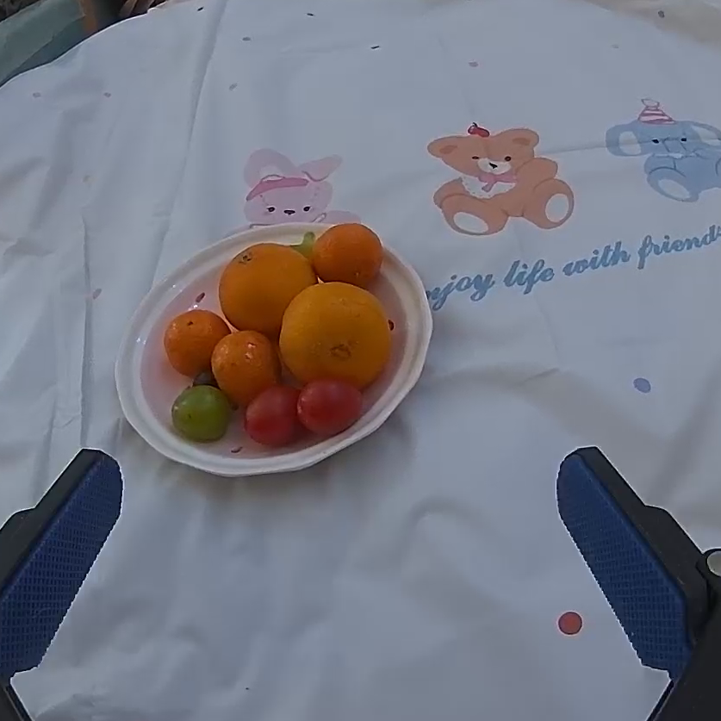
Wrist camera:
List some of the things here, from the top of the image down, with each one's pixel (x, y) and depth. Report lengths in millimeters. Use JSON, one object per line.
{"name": "orange fruit", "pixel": [351, 253], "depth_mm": 331}
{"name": "orange fruit", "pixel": [257, 288], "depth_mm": 319}
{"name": "orange fruit", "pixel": [333, 330], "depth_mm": 283}
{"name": "orange fruit", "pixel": [189, 340], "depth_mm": 317}
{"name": "orange fruit", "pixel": [244, 364], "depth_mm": 293}
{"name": "white plate", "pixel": [147, 387], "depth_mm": 318}
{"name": "red tomato", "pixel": [326, 407], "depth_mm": 267}
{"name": "green fruit", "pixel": [201, 413], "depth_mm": 287}
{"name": "red tomato", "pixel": [270, 419], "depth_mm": 275}

